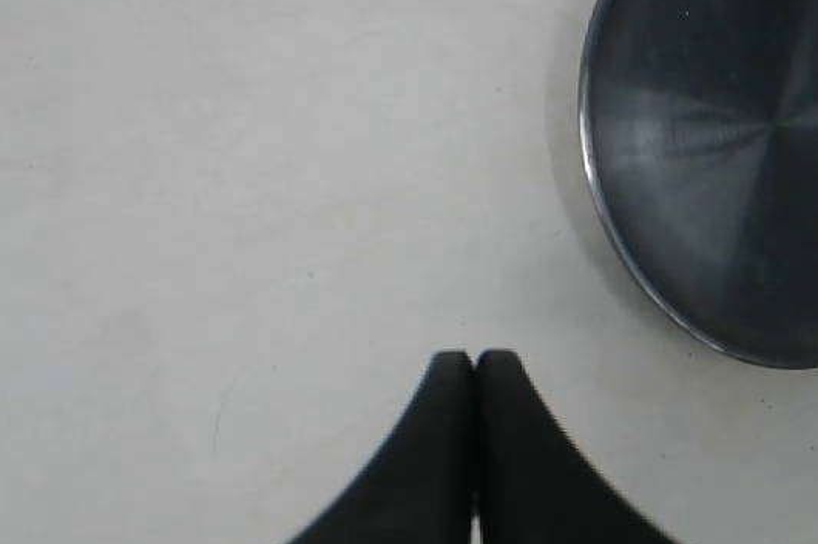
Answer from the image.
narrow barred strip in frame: No.
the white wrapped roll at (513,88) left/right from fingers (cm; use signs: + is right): Not visible.
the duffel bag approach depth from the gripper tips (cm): Not visible.
